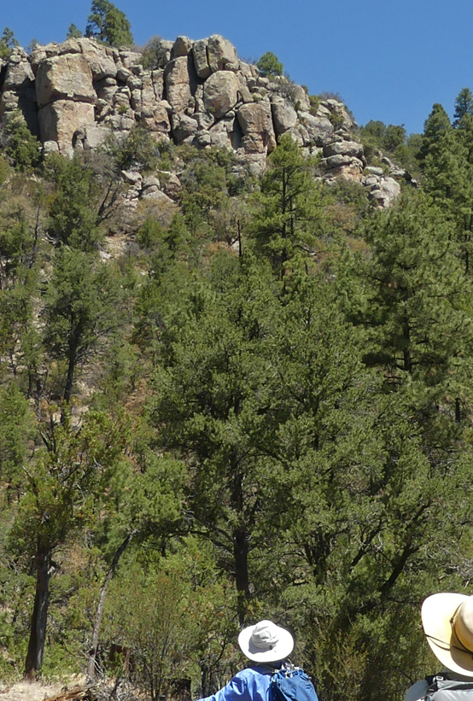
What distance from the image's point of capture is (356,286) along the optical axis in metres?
23.0

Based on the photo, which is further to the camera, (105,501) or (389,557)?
(105,501)

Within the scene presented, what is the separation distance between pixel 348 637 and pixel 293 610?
1.70 m

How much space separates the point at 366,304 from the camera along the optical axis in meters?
22.9

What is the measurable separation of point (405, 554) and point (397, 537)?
0.36 m

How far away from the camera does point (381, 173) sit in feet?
257

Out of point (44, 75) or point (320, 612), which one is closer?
point (320, 612)

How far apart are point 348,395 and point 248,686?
13.2 metres

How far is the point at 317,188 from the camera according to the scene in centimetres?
3046

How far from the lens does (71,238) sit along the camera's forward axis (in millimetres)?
57582

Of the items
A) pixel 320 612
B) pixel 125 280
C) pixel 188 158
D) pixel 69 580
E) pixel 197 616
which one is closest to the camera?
pixel 320 612

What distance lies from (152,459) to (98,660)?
5.47 metres

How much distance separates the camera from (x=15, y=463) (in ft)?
115

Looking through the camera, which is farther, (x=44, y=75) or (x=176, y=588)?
(x=44, y=75)

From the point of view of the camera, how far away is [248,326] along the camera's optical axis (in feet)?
67.9

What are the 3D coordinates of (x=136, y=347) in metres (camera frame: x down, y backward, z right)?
(-0.11, -46.68, -4.71)

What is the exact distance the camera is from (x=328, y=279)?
30.4m

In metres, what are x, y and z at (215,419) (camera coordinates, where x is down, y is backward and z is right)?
(1.40, -19.76, -0.42)

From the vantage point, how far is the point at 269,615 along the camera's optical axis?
725 inches

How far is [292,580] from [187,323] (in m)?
5.75

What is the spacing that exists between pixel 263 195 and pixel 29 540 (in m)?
12.3

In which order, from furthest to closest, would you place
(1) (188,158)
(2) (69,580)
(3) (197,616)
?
1. (1) (188,158)
2. (2) (69,580)
3. (3) (197,616)

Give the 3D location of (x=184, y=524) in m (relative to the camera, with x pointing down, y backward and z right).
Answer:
(3.64, -20.35, -1.08)
